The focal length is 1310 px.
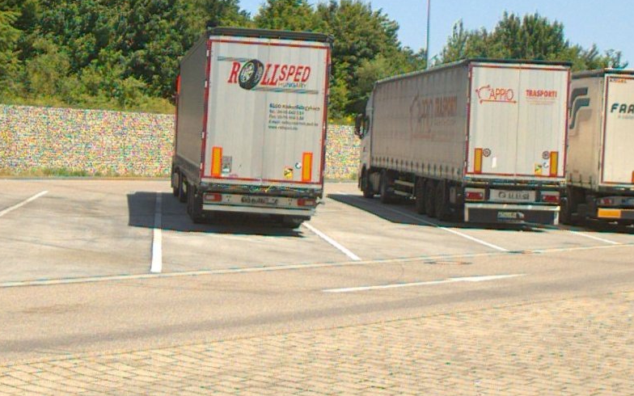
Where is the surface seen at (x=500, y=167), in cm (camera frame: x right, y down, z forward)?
(448, -71, 3273)

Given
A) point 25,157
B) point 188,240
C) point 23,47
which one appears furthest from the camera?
point 23,47

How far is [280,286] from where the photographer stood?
16.8 meters

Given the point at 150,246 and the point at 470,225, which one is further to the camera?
the point at 470,225

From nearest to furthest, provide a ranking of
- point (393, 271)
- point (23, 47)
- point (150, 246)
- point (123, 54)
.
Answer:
point (393, 271)
point (150, 246)
point (23, 47)
point (123, 54)

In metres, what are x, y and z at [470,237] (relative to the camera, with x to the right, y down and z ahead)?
(3.33, 0.82, 29.19)

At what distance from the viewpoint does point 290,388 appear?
27.0 feet

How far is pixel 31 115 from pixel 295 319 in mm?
39037

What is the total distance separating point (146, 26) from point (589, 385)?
5207cm

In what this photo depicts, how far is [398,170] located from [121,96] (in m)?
18.4

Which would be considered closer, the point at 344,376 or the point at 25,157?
the point at 344,376

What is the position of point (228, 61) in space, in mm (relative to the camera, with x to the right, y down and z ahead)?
(-1797, -2661, 26493)

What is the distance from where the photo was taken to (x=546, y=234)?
31.5 meters

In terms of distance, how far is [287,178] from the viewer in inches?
1057

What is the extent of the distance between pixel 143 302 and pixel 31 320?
82.4 inches

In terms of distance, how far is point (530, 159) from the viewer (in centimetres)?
3281

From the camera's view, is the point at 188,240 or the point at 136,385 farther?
the point at 188,240

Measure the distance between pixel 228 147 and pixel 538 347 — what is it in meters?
16.4

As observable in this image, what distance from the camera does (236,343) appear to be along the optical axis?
10.0m

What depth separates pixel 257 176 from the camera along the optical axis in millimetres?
26683

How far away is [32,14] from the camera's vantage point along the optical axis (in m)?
54.5

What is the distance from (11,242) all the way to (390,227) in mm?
11401

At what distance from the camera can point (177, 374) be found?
8559 mm
